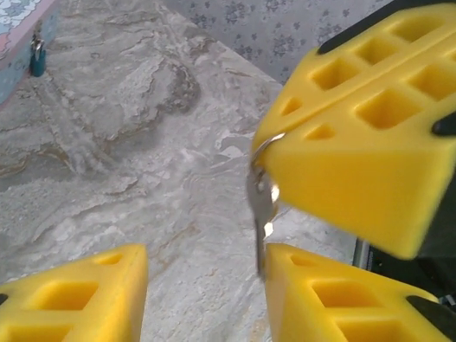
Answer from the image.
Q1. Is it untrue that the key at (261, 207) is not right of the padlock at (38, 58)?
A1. yes

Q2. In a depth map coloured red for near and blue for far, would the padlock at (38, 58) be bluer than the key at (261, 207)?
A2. yes

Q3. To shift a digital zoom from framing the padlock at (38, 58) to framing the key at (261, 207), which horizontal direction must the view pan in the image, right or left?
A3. right

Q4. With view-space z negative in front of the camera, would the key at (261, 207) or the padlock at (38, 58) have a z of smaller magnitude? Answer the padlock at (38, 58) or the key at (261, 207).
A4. the key

